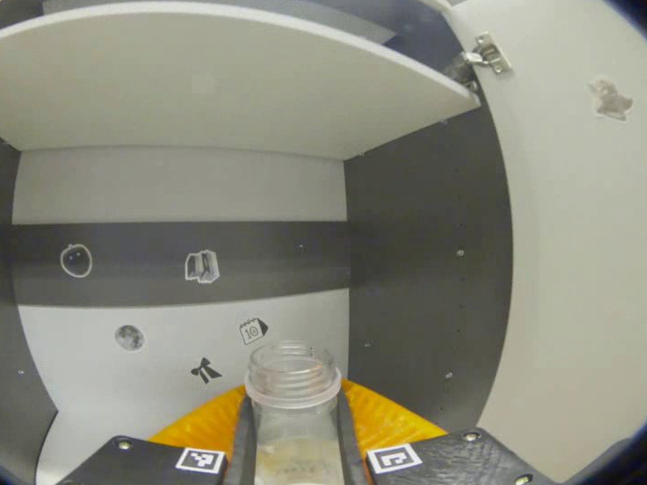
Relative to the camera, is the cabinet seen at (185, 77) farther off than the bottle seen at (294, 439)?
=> yes
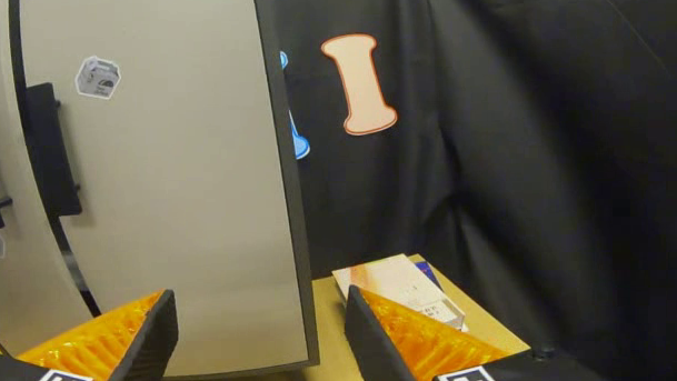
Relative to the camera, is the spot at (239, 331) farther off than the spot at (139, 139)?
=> yes
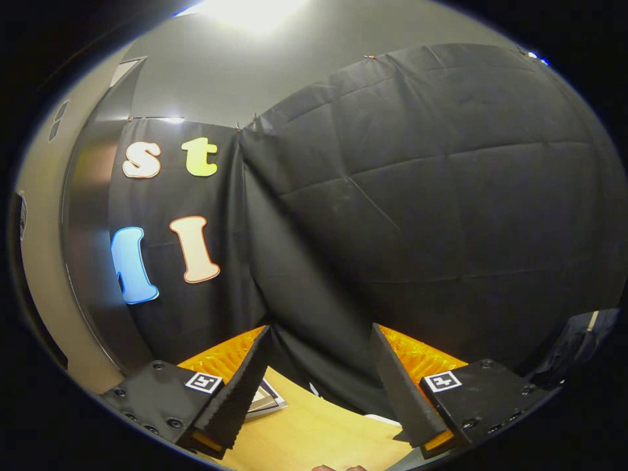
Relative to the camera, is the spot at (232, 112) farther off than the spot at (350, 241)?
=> yes
